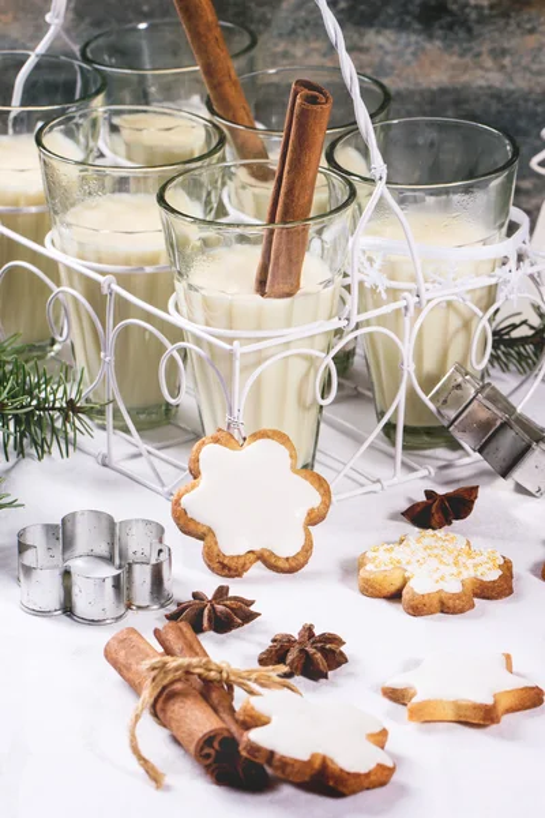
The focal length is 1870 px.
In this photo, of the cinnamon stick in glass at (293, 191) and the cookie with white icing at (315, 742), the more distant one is the cinnamon stick in glass.
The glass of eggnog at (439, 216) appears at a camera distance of 27.1 in.
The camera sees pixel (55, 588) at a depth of 24.4 in.
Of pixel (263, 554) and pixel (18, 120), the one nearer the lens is pixel (263, 554).
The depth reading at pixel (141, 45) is 33.5 in.
